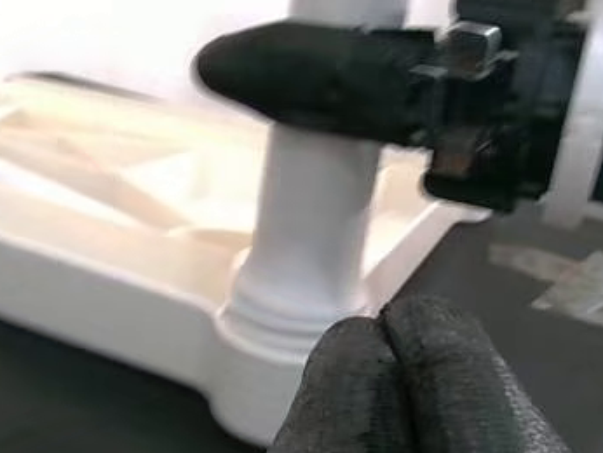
1. Tell me which of the point at (x=88, y=227) and the point at (x=438, y=115) sits nearer to the lens.
the point at (x=438, y=115)
2. Please report the distance between the lens and the point at (x=244, y=279). [cm]
approx. 27.8 centimeters
3. Next, the distance between the point at (x=244, y=279) and the point at (x=88, y=227). [cm]
approx. 10.9 centimeters
4. How far into the scene is the point at (x=422, y=138), counting from the camera (cm)?
approx. 21.7 centimeters
5. Which one is farther, camera-wise: the point at (x=25, y=337) or the point at (x=225, y=385)?
the point at (x=25, y=337)
6. Depth of the point at (x=269, y=75) from the viewer (cm)?
approx. 23.6 centimeters
7. Taking depth into account, what's the distance between the point at (x=422, y=138) and the point at (x=438, y=115) (cm)?
approx. 0.9 centimeters
